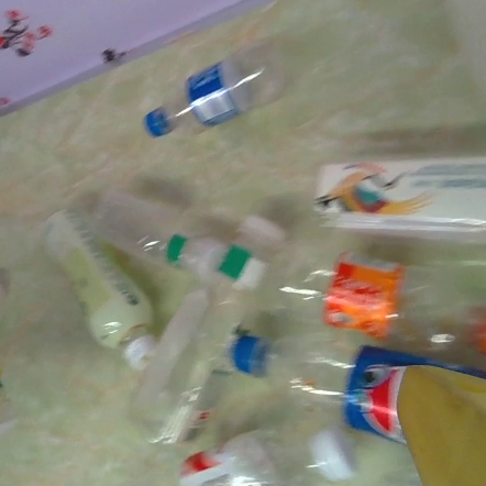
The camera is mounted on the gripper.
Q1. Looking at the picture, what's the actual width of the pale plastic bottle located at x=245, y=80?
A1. ~2.2 inches

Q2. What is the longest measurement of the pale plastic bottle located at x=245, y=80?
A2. ~6.4 inches

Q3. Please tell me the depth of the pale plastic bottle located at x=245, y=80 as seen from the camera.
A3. ~17.4 inches

